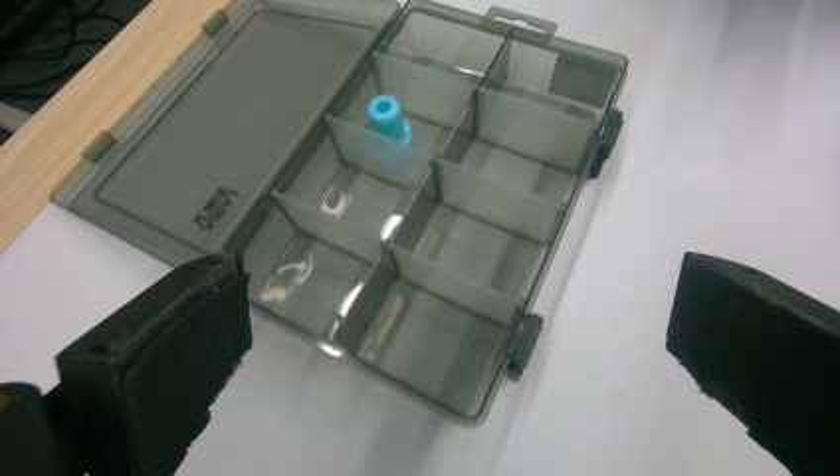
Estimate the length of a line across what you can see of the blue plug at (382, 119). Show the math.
Physical size ≈ 2.0 cm
Edge pixels: (367, 119), (405, 119)
Apparent size = 405 − 367 = 38 px
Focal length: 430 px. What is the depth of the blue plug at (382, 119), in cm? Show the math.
Distance = focal length × physical size ÷ apparent size = 430 × 2.0 ÷ 38 = 22.6 cm
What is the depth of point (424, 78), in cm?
23.4
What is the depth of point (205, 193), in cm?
25.3
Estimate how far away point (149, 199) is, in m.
0.25
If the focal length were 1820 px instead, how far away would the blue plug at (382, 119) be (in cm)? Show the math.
Distance = focal length × physical size ÷ apparent size = 1820 × 2.0 ÷ 38 = 95.8 cm
